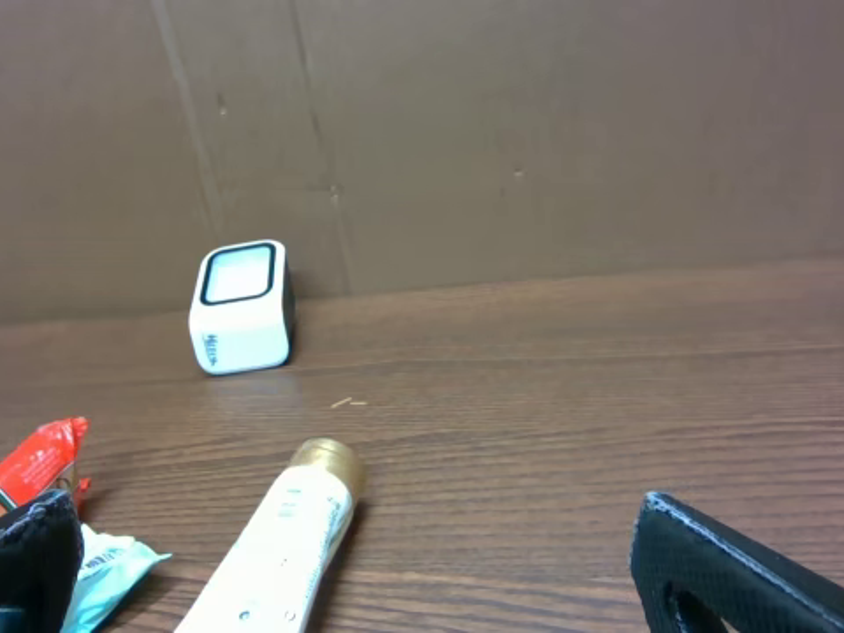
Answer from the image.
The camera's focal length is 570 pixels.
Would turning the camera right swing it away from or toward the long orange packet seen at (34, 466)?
away from
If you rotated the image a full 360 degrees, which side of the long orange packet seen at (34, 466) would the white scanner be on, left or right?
right
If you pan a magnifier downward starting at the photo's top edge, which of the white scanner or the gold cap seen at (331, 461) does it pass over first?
the white scanner
